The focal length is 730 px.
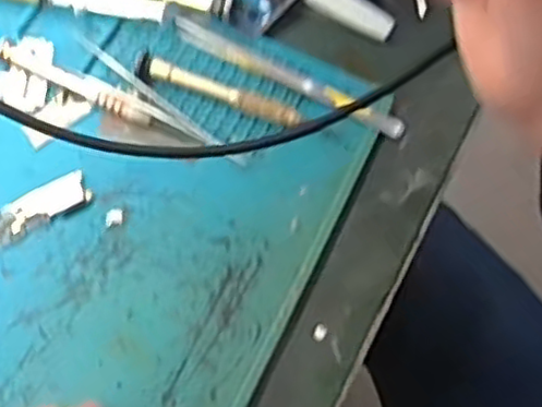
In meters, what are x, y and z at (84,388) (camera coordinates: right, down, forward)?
(-0.087, 0.086, 0.336)

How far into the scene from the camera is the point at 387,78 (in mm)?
423

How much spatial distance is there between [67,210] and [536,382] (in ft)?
1.273

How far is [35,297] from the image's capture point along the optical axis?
1.150 feet

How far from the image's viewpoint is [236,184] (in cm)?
38.3

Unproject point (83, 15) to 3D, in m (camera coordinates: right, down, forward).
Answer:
(-0.108, -0.108, 0.405)

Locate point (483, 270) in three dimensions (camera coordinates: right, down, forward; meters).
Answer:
(0.176, 0.055, 0.644)

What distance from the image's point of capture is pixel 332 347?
1.161 feet

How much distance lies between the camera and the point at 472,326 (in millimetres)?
616

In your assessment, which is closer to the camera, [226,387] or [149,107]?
[226,387]

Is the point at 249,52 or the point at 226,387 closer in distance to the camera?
the point at 226,387

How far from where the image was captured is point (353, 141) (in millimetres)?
391

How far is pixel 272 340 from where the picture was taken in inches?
13.85

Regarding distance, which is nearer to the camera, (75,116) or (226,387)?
(226,387)

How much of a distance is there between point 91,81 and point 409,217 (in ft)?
0.601

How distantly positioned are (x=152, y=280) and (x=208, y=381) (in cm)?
5.5

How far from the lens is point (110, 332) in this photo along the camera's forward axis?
348mm

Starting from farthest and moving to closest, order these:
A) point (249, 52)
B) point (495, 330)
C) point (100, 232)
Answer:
1. point (495, 330)
2. point (249, 52)
3. point (100, 232)

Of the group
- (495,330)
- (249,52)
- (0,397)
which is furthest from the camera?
(495,330)

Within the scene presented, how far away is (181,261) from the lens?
0.363 meters

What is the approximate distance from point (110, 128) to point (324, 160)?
0.115 m

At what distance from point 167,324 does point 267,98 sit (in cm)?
13.1

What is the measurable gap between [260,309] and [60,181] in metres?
0.121
